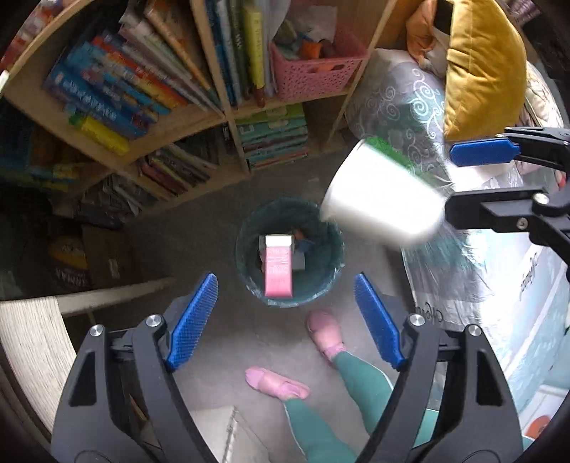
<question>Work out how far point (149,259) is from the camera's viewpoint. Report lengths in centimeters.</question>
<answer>67.8 centimeters</answer>
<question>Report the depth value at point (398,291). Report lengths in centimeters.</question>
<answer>71.8 centimeters</answer>
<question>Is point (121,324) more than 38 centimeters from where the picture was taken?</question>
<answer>yes</answer>
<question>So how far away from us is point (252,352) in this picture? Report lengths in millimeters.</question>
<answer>657 millimeters</answer>
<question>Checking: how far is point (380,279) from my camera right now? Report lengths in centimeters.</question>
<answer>72.2 centimeters</answer>
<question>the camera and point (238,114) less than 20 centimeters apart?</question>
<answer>no</answer>
